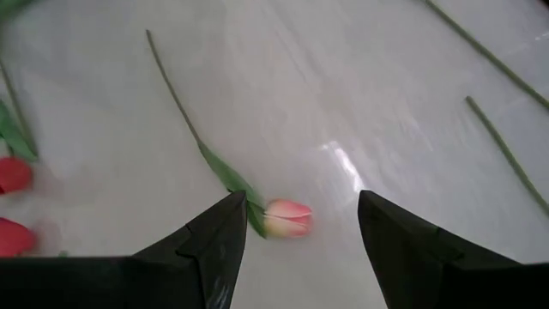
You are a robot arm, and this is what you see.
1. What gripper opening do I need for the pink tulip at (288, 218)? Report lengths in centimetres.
About 4.3 cm, judging by the image.
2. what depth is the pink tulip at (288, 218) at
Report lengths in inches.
I'd estimate 9.9 in.
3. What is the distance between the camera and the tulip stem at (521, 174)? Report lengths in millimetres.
About 268 mm.
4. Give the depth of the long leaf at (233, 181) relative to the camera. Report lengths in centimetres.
The depth is 28.7 cm.
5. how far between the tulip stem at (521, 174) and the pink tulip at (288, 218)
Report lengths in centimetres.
Best guess: 23.1 cm.
